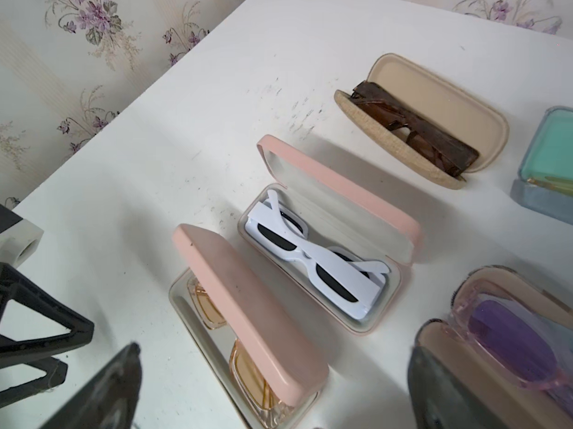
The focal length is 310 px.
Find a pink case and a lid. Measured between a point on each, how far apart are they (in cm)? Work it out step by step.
Pink case: at (364, 224), depth ≈ 26.7 cm
Lid: at (290, 363), depth ≈ 21.1 cm
Difference in the image plane ≈ 10.6 cm
Depth difference = 26.7 - 21.1 = 5.6 cm
Straight-line distance = √(difference in the image plane² + depth difference²) = √(10.6² + 5.6²) = 12.0 cm
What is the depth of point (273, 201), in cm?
33.8
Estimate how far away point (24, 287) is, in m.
0.23
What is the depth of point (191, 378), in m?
0.28
